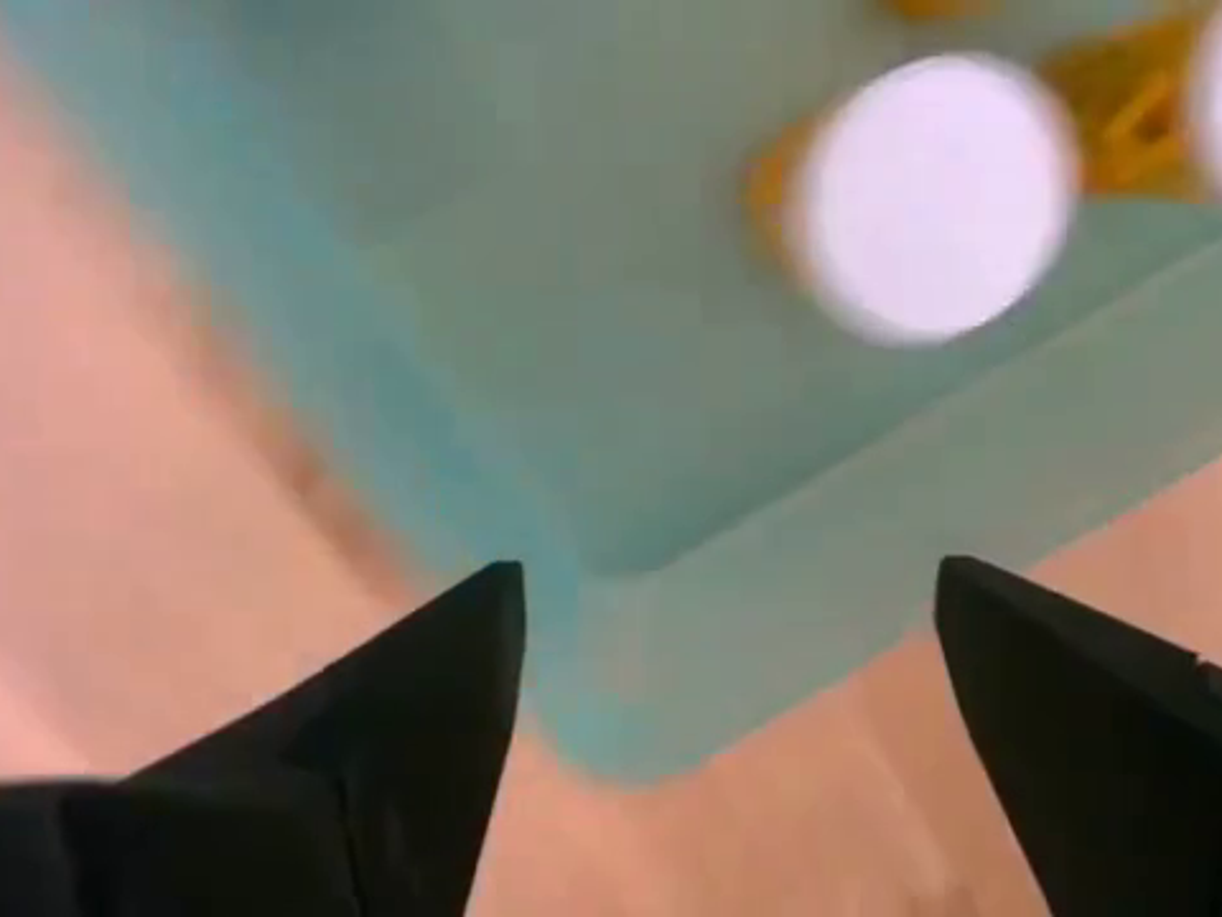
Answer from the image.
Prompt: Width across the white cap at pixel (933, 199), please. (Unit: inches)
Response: Somewhere near 1.9in.

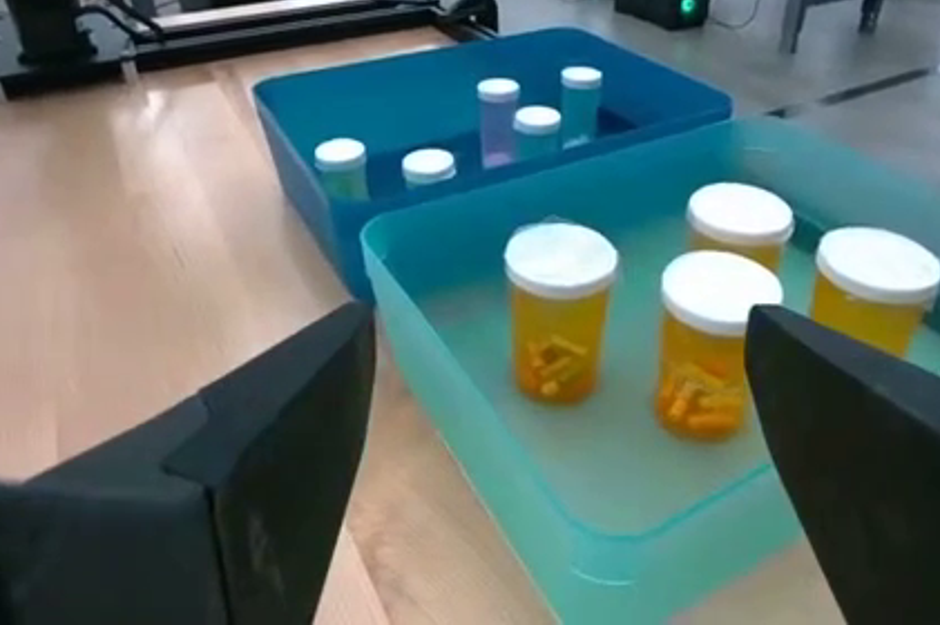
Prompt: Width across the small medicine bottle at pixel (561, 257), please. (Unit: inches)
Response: Somewhere near 1.5in.

